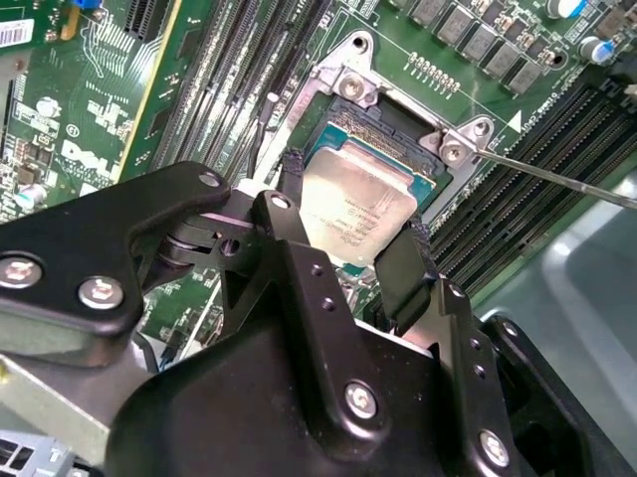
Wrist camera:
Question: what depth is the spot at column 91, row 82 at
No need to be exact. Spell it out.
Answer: One hundred fifty millimetres.

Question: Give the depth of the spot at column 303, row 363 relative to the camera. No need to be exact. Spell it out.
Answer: Sixty-seven millimetres.

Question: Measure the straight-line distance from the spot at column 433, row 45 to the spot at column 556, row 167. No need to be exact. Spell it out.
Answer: Seventy-one millimetres.

